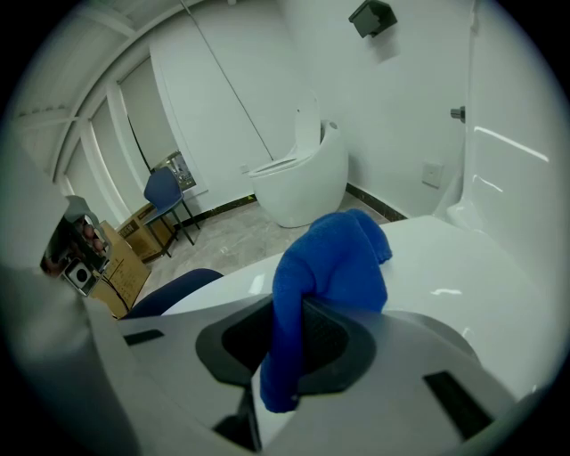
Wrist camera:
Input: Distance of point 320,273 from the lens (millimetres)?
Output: about 100 millimetres
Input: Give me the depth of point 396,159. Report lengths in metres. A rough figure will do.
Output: about 0.53 metres
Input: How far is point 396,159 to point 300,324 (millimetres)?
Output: about 818 millimetres
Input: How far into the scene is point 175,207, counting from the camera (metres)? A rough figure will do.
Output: about 1.08 metres
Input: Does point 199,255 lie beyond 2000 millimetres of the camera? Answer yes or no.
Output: no
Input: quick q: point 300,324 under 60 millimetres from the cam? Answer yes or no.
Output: no
